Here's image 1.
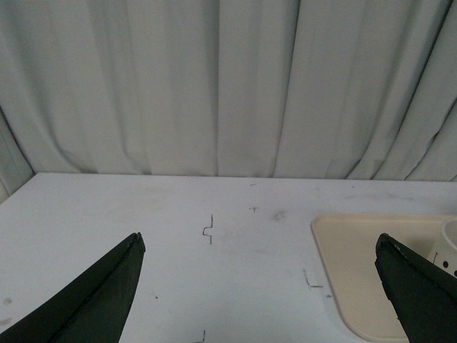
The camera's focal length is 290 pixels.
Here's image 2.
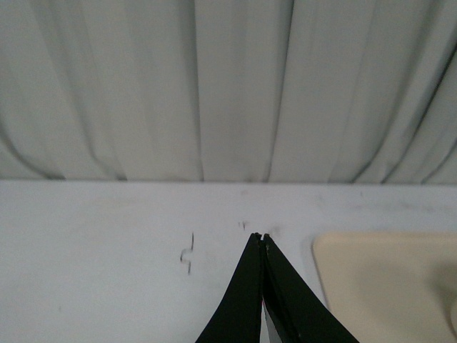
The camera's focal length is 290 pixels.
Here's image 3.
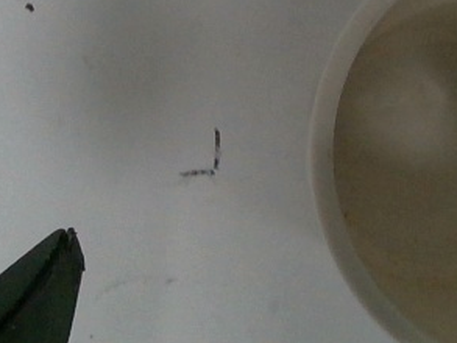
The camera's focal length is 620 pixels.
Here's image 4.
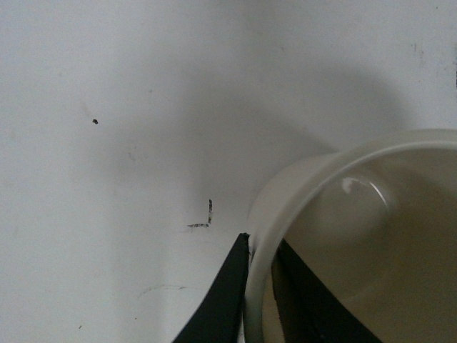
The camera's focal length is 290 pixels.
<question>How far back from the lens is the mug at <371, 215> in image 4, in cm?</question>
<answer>Roughly 14.8 centimeters</answer>
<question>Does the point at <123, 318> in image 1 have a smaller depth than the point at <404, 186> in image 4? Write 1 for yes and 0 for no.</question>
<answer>1</answer>
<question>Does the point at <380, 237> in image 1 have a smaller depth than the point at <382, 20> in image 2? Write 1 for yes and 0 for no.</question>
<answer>1</answer>
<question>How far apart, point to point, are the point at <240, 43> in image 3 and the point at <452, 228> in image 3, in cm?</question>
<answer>Roughly 9.0 centimeters</answer>
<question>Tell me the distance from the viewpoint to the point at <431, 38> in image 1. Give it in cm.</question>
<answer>Roughly 44.6 centimeters</answer>
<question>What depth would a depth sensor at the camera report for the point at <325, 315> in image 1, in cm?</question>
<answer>Roughly 34.5 centimeters</answer>
